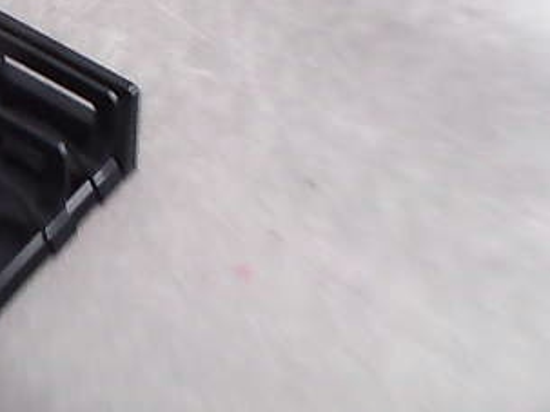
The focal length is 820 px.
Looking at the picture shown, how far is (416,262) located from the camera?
0.553m

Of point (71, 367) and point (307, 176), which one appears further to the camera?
point (307, 176)

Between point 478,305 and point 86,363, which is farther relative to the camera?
point 478,305

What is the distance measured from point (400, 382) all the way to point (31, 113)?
0.950 feet

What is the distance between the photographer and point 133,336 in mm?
485

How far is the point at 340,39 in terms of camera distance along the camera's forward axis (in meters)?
0.667

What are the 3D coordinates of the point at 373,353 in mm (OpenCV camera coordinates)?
(60, 90, 507)

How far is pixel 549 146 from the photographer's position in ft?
2.082

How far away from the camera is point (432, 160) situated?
60.8 cm

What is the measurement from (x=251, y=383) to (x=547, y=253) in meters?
0.229

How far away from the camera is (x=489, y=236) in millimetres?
576

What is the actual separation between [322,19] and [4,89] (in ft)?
0.869

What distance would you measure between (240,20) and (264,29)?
0.066ft

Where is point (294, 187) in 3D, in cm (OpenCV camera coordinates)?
(1.4, -1.2, 57.3)

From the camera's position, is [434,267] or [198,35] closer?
[434,267]

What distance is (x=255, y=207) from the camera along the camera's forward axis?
0.558m

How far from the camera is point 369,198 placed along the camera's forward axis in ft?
1.898
